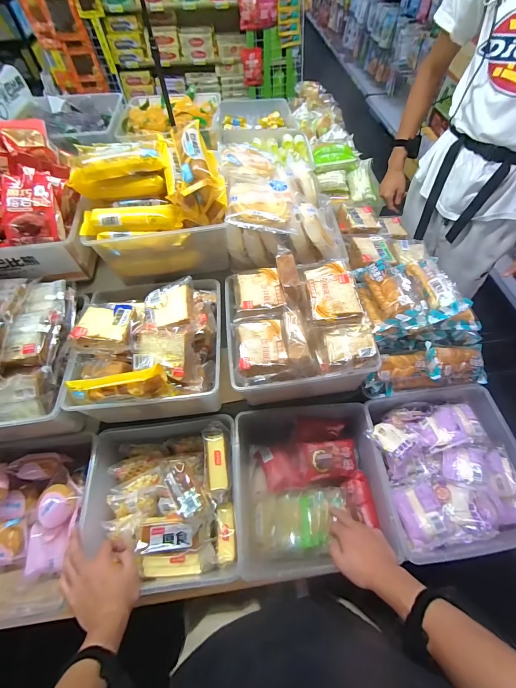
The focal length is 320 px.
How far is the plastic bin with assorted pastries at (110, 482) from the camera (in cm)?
66.8
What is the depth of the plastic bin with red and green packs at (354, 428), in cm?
70.5
